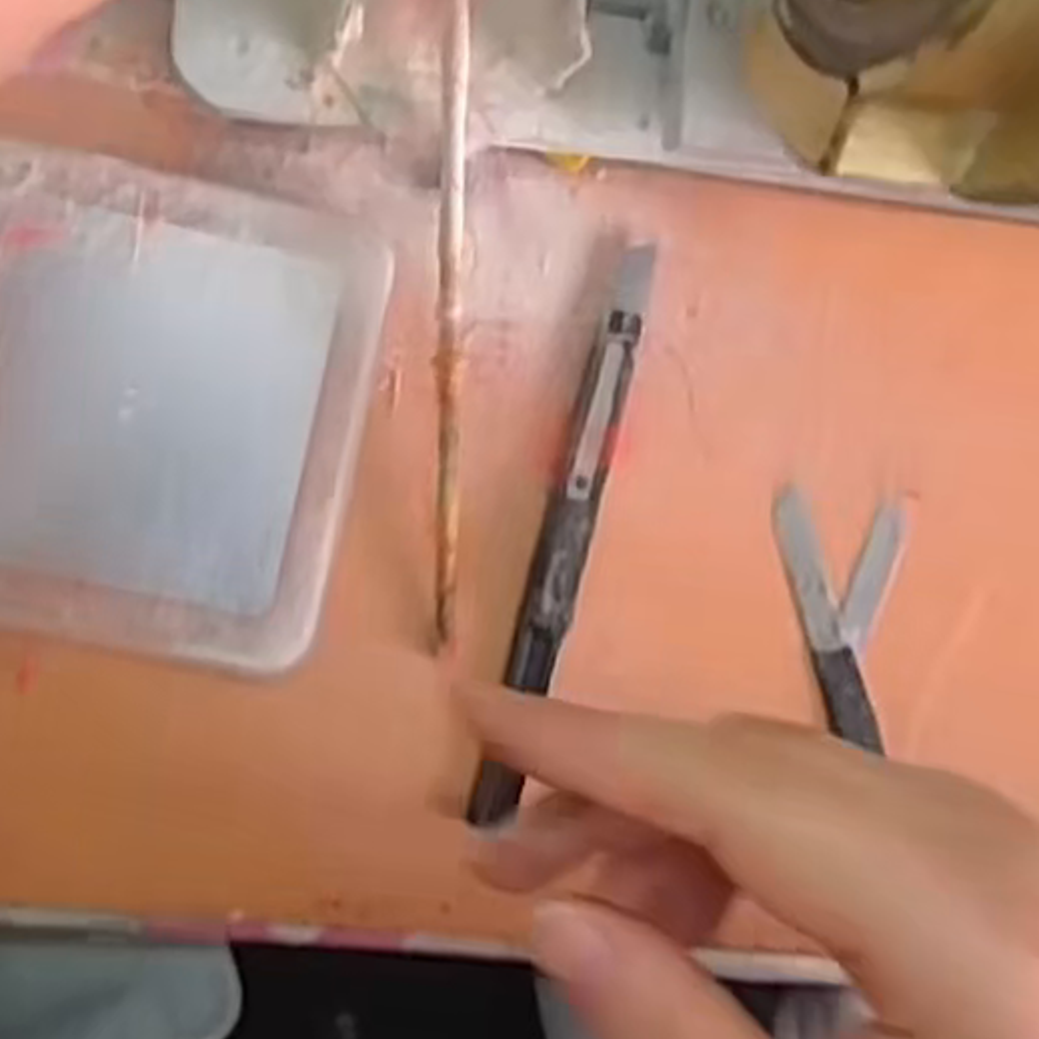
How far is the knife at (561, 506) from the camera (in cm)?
33.6
